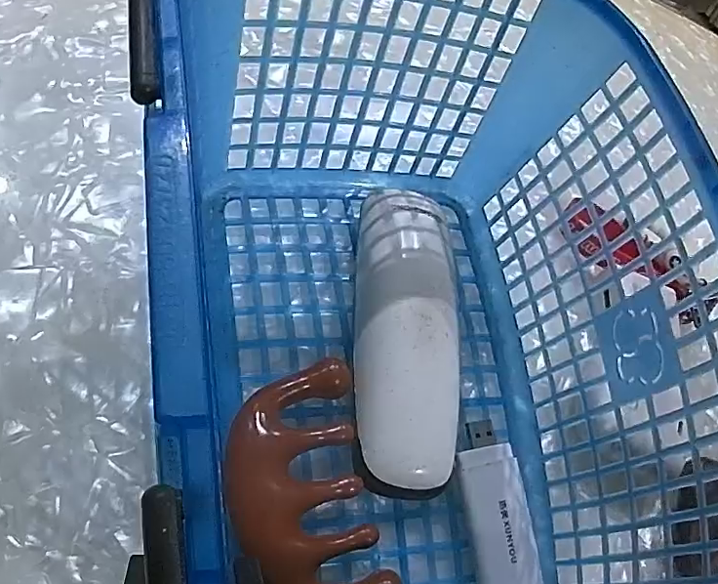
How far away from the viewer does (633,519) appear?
0.201m

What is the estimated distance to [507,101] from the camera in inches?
10.19

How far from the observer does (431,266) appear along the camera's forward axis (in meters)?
0.261

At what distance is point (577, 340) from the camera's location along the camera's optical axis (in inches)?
9.65

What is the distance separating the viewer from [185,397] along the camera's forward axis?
0.316 feet

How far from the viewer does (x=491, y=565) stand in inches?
8.82

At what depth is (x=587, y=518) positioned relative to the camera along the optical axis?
22.6 centimetres

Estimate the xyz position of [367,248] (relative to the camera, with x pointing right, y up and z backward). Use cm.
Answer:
(0.4, 1.9, -27.0)

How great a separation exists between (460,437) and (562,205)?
11.9 centimetres

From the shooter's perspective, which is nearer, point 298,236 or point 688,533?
point 688,533

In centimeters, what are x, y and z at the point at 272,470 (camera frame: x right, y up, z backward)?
(-3.1, -6.6, -21.4)

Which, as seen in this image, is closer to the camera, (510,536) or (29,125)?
(510,536)

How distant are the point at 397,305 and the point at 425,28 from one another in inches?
4.54

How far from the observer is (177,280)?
10.5cm

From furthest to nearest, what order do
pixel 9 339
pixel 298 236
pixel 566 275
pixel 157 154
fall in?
pixel 298 236 → pixel 566 275 → pixel 9 339 → pixel 157 154

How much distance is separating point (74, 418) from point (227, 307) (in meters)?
0.080

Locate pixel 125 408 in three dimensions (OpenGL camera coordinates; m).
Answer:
(-0.092, -0.045, -0.220)

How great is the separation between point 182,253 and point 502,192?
21.8 centimetres

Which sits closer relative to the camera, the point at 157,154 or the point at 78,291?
the point at 157,154

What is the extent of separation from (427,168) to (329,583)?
19.9 cm

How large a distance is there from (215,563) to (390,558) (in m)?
0.154

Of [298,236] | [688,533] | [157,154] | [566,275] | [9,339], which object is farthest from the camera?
[298,236]

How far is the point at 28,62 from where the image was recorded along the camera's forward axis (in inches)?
11.23
